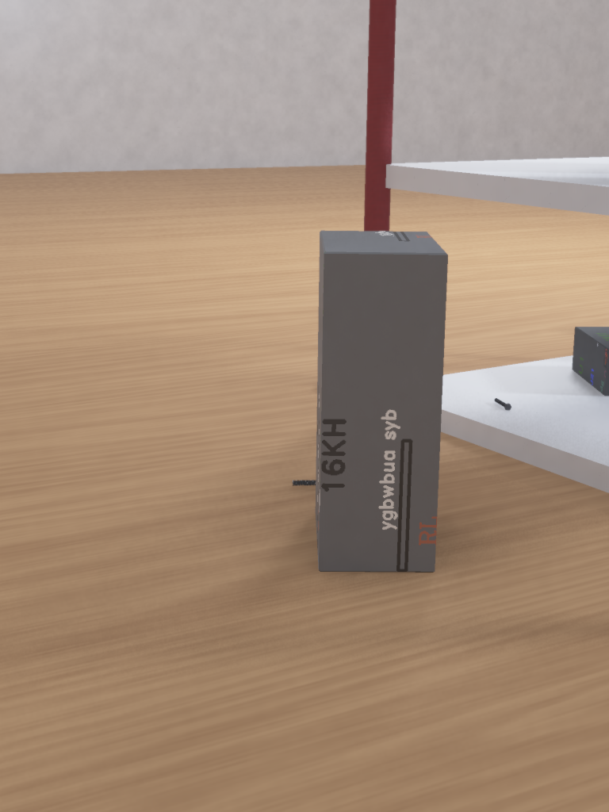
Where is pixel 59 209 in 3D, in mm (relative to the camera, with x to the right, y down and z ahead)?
(-485, -388, 2439)

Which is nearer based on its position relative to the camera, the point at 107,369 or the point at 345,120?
the point at 107,369

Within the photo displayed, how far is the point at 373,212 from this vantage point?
933mm

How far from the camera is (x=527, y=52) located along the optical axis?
162.93 inches

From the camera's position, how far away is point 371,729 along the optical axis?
490 mm

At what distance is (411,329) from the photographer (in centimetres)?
61.5

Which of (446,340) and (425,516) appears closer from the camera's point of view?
(425,516)

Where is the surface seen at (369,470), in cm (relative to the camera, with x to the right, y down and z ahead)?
(3.3, 3.3, 63.3)

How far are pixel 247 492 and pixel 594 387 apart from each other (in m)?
0.343

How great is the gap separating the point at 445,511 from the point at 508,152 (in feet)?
11.893

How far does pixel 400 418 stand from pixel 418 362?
0.030 metres

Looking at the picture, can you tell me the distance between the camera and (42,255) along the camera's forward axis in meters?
1.798

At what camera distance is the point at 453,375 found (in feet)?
3.328

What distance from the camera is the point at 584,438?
83.8 cm

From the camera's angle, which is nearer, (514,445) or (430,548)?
(430,548)

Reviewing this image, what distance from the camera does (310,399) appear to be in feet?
3.284

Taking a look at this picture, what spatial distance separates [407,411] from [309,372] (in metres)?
0.473
